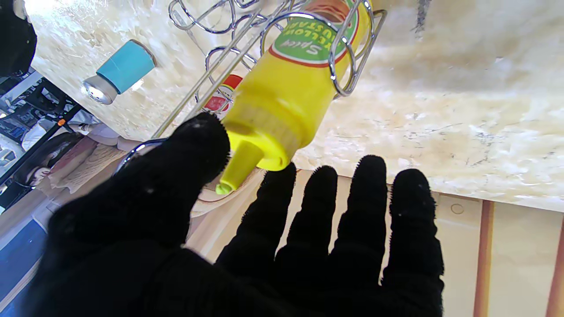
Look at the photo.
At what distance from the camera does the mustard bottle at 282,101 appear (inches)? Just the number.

4.3

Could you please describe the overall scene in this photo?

A black-gloved hand or gripper is reaching toward items held in a wire rack on a pale, mottled surface. Other small items lie nearby, and a more cluttered area is visible in the background at the left.

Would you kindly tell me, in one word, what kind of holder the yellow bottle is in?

Rack

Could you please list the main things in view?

Yellow squeeze bottle, wire rack, teal shaker-like container, black glove

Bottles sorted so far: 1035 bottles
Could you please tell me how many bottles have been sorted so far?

So far, 1035 bottles have been sorted.

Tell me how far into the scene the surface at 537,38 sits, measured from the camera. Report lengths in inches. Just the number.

5.5

